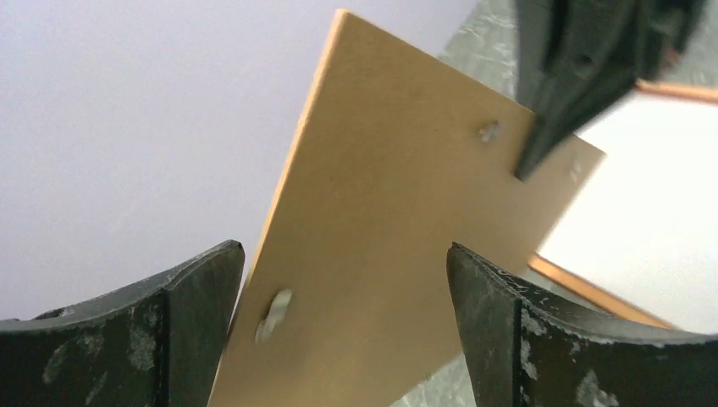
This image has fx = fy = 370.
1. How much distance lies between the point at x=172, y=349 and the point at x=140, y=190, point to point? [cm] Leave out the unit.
55.3
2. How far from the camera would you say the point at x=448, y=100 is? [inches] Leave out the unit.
5.8
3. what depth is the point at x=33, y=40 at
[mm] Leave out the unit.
438
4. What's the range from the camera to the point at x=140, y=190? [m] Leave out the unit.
0.560
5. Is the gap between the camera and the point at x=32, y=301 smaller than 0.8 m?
yep
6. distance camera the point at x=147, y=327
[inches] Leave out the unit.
3.2
